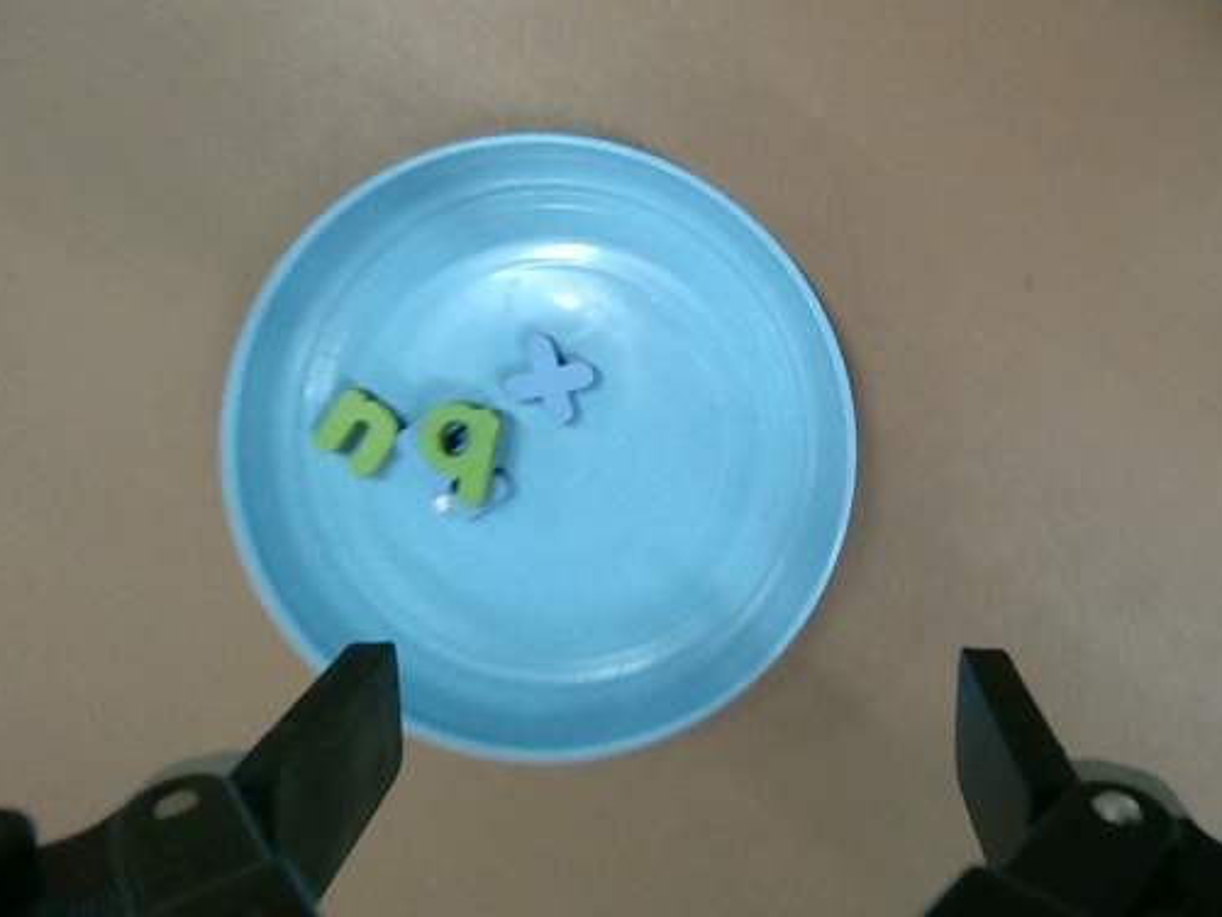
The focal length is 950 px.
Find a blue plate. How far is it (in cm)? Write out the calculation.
Position in the image: (754, 308)
Opposite edges: (278, 264), (803, 623)
Apparent span = sqrt((803 - 278)^2 + (623 - 264)^2) = 636 px
Physical span ≈ 20.0 cm
Distance from the camera = focal length * physical span / apparent span = 950 * 20.0 / 636 = 29.9 cm
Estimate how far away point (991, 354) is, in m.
0.32
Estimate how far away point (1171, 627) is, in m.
0.33
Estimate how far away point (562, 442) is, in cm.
31.8
